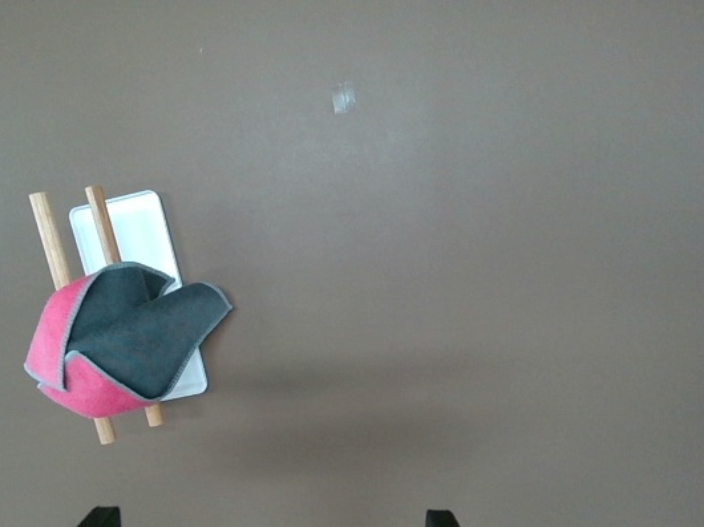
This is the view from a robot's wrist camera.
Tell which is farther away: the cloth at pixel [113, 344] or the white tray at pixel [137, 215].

white tray

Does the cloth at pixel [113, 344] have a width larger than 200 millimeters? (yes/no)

No

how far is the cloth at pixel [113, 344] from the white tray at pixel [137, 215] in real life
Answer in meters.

0.182

